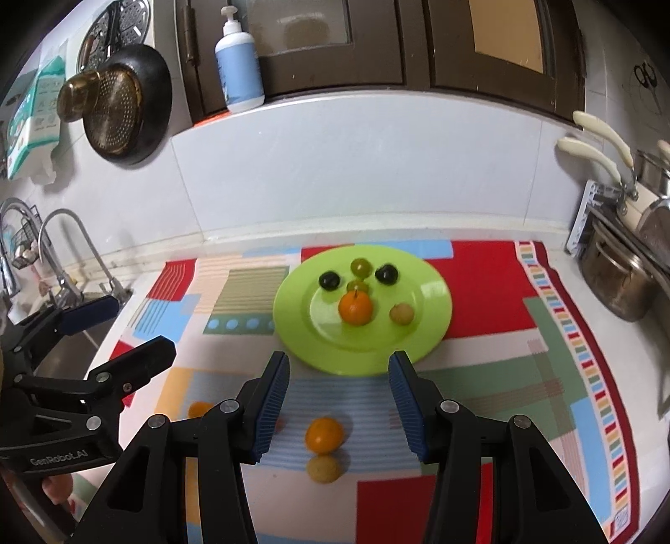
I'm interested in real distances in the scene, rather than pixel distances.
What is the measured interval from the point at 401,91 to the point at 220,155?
284 millimetres

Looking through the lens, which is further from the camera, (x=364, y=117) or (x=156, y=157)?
(x=156, y=157)

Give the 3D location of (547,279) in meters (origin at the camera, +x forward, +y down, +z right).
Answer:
(0.318, -0.014, 0.339)

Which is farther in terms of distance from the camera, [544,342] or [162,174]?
[162,174]

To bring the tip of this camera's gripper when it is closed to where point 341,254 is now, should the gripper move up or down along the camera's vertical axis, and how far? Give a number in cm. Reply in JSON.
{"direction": "up", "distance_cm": 8.6}

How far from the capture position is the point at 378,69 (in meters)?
0.28

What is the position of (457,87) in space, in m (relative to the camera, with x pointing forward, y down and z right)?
(0.281, -0.314, 0.185)

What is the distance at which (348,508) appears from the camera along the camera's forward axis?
0.15 meters

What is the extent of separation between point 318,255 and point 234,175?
181 millimetres

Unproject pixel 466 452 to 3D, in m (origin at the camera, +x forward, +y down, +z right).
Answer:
(0.054, 0.045, 0.035)

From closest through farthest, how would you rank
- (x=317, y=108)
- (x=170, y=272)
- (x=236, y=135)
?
(x=317, y=108)
(x=236, y=135)
(x=170, y=272)

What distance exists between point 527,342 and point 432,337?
133mm

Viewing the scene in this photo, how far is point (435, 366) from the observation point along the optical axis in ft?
0.81

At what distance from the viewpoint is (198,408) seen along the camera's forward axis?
0.20 m

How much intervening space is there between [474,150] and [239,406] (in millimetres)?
400

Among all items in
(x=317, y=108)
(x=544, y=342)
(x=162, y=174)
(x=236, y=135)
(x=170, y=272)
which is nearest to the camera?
(x=544, y=342)

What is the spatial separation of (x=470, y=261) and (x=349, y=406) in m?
0.28

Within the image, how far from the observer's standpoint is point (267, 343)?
0.29 meters

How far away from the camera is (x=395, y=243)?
391 mm

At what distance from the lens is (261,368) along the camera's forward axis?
26.7 centimetres

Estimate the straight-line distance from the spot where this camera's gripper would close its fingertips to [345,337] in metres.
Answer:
0.15

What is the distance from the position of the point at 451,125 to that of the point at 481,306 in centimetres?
25.0

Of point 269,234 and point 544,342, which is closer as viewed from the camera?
point 544,342

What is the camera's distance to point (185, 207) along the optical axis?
37.5 cm

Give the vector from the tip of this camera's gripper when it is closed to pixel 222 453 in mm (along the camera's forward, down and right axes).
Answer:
(-76, 8, -32)

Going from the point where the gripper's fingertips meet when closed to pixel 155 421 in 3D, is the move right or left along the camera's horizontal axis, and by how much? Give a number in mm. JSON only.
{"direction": "left", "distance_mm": 61}

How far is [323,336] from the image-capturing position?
28.7 centimetres
